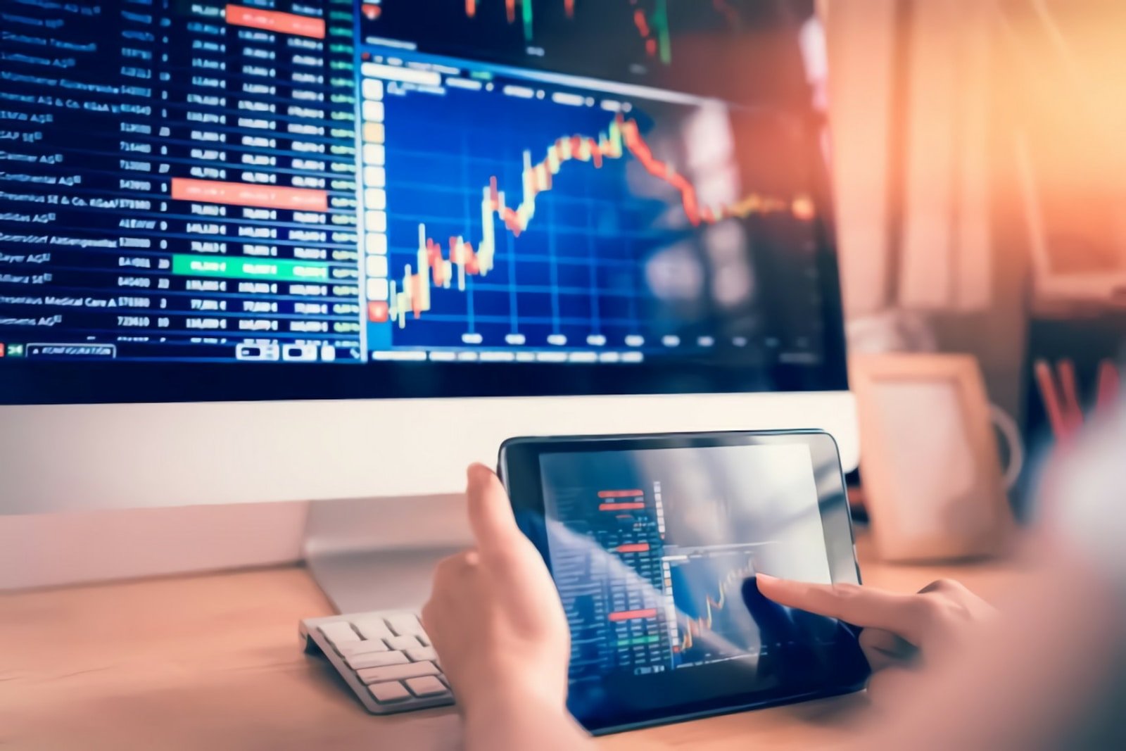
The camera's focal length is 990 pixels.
From the viewpoint of this photo, the tablet at pixel (690, 566) is 22.2in away.
From the viewpoint of this photo, the white keyboard at pixel (381, 659) is 22.5in away.
From the viewpoint of this photo, the spot at pixel (760, 608) is 22.7in away.
From the viewpoint of this photo, the spot at pixel (641, 44) is 32.3in away.
From the viewpoint of this photo, the spot at pixel (561, 457) is 21.9in away.
From the viewpoint of this photo, the spot at pixel (728, 629) is 22.1in away.
The segment joining the white keyboard at pixel (381, 659) and the spot at pixel (641, 44) has a length of 21.0in.
